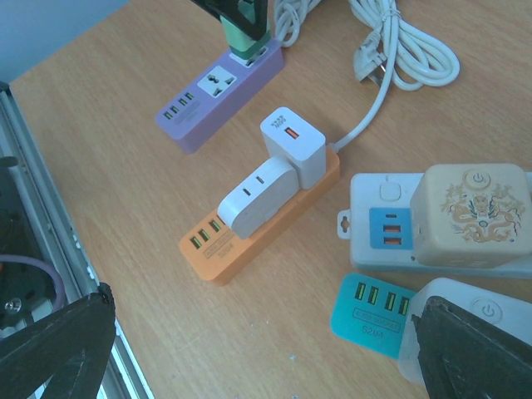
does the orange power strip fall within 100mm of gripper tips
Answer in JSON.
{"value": false}
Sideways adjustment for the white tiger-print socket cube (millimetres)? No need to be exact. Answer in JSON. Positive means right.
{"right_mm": 121}
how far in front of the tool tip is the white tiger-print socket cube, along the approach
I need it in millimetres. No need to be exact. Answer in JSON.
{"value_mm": 99}
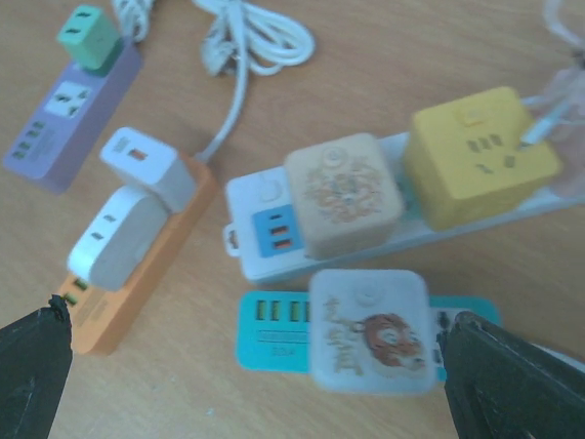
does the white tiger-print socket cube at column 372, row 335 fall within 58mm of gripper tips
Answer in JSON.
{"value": false}
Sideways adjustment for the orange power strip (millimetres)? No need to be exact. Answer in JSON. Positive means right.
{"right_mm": -105}
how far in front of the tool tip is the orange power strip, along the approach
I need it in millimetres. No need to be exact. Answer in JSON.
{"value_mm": 137}
